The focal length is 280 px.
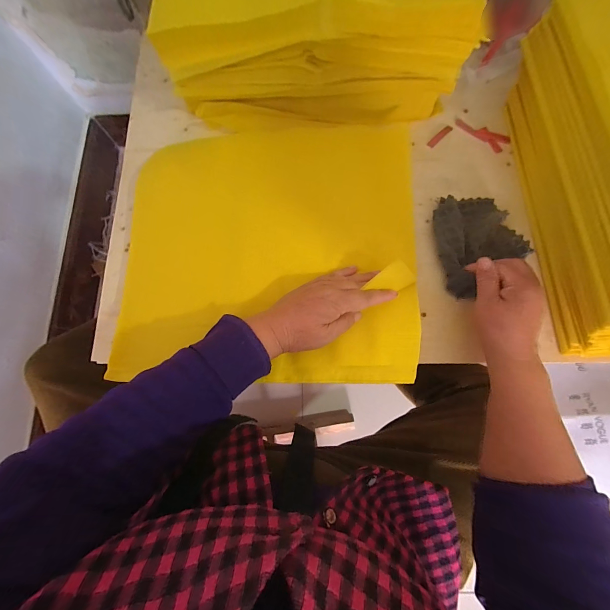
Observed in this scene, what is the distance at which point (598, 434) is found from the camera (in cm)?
56.9

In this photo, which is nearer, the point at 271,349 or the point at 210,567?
the point at 210,567

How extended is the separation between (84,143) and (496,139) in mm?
1022

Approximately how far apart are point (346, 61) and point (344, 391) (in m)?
0.657

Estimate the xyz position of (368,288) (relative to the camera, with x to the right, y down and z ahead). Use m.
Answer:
(0.069, -0.018, 0.308)

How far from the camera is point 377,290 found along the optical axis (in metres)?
0.310

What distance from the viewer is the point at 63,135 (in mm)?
756

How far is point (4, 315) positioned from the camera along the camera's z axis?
0.595m

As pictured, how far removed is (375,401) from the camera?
0.686 m

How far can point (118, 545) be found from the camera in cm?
18.1

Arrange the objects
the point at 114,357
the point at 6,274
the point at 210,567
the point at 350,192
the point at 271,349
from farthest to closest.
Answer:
the point at 6,274 > the point at 350,192 > the point at 114,357 > the point at 271,349 > the point at 210,567

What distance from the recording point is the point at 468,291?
34.2cm

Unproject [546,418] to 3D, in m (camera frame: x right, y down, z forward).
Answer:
(0.214, 0.101, 0.249)

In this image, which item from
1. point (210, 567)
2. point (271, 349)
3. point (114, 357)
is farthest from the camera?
point (114, 357)

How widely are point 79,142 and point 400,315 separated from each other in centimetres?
100.2

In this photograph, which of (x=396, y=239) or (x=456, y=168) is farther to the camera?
(x=456, y=168)

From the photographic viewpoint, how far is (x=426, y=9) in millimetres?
297

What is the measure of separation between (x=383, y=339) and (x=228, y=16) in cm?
39.3

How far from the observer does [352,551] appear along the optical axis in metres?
0.190

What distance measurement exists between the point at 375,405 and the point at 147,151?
68.3 cm

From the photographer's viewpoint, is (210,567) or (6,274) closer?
(210,567)

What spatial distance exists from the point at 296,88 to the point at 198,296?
31.3 centimetres

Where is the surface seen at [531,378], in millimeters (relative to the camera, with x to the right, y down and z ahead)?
(213, 69, 264)
